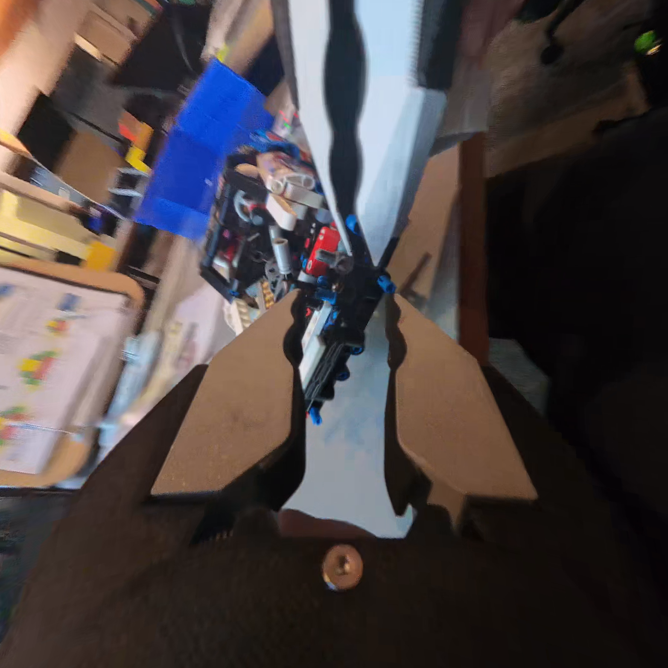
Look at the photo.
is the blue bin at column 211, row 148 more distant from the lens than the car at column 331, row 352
yes
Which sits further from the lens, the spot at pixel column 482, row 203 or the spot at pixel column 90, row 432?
the spot at pixel column 90, row 432
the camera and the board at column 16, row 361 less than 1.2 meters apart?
yes
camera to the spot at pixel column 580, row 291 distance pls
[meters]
about 0.204 meters
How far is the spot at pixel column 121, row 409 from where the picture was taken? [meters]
about 0.658 meters
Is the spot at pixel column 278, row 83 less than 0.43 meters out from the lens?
no
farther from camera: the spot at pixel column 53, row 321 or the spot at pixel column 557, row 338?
the spot at pixel column 53, row 321
